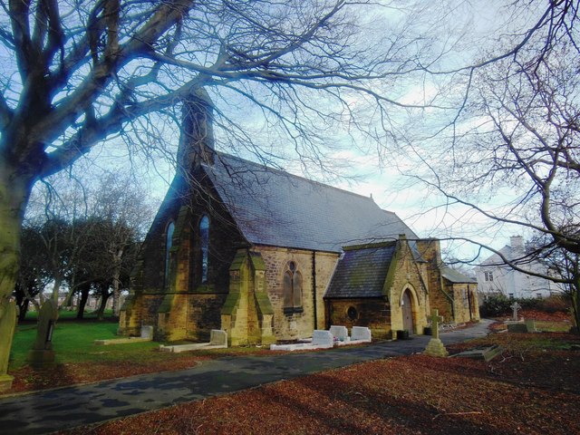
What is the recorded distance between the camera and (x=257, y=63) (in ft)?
19.3

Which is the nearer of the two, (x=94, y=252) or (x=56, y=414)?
(x=56, y=414)

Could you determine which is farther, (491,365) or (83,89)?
(491,365)

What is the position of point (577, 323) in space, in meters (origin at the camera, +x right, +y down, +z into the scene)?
(15.14, 5.56, 19.59)

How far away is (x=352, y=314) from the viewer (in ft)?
70.0

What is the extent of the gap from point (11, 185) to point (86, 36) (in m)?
2.27

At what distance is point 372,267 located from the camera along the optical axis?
22.1 metres

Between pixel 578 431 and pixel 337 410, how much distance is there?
3.80 meters

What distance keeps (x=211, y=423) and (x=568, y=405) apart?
6.72 metres

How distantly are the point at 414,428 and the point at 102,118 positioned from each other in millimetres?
6853

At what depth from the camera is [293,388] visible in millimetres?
8727

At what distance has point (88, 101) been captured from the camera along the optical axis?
16.7 ft

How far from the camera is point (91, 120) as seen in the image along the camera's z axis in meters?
5.36

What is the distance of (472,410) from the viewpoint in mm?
6875

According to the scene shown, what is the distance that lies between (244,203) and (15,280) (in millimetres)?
16218

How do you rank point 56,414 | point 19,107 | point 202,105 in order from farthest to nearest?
point 56,414, point 202,105, point 19,107

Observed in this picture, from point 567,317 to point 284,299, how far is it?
1253 inches

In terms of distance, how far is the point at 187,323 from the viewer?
20234mm

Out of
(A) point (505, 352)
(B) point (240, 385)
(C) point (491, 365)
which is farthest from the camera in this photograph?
(A) point (505, 352)

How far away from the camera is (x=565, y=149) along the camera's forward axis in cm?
902

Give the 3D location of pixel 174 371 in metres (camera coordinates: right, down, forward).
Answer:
(-3.51, 4.66, 11.30)

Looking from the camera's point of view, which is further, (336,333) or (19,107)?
(336,333)

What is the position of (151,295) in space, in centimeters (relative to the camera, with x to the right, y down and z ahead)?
(-843, 478, 2270)
